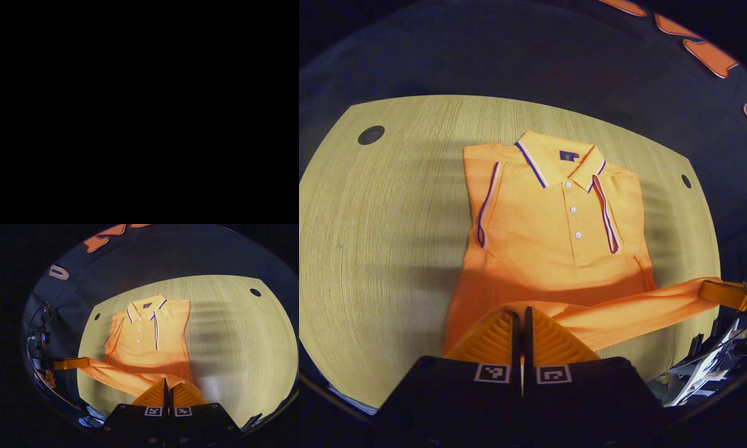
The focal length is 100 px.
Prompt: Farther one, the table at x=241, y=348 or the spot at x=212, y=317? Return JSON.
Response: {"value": "spot at x=212, y=317"}

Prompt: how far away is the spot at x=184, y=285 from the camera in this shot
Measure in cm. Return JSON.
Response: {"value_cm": 35.1}

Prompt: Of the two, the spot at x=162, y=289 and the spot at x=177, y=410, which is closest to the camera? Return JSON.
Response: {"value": "spot at x=177, y=410"}

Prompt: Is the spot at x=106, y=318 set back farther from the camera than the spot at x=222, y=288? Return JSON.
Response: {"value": true}

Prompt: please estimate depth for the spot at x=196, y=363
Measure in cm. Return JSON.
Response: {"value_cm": 22.5}

